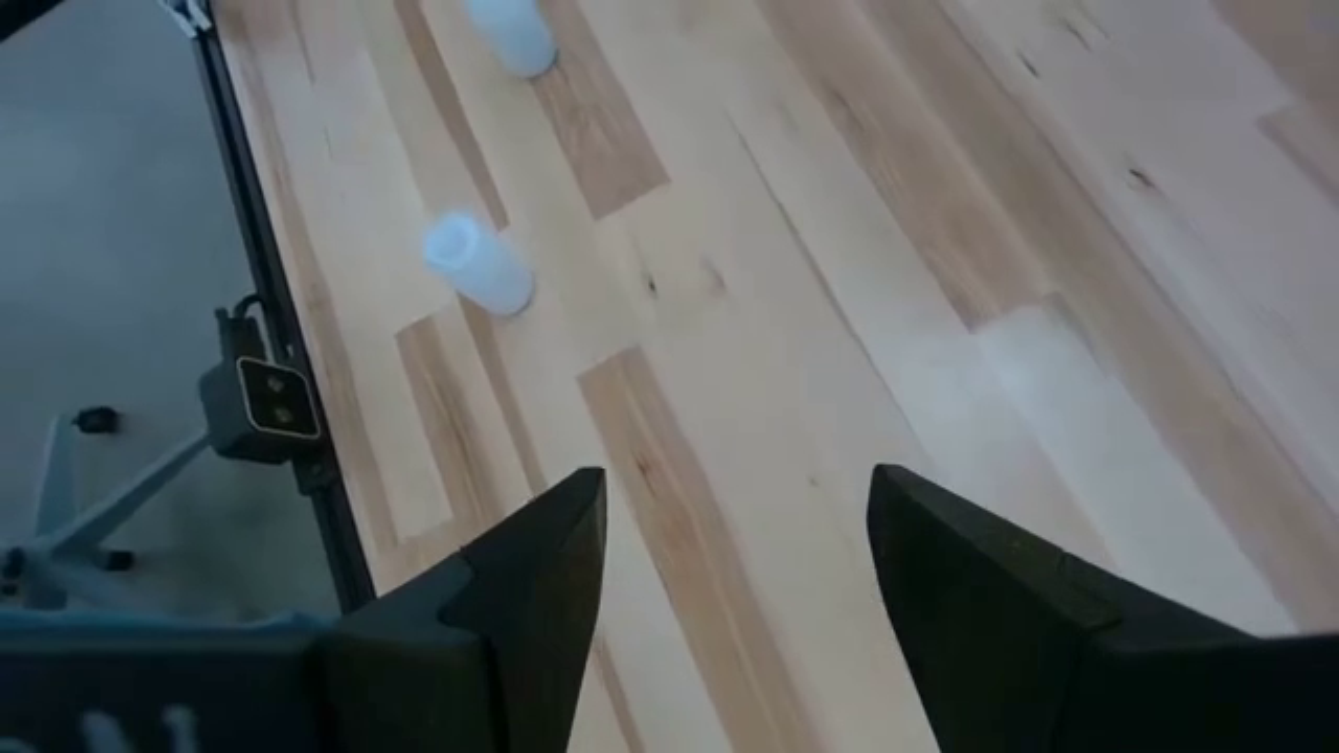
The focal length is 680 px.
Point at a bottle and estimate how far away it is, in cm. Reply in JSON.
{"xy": [467, 252], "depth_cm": 31.3}
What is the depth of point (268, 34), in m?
0.471
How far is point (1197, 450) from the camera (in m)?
0.274
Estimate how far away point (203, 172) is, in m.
1.520
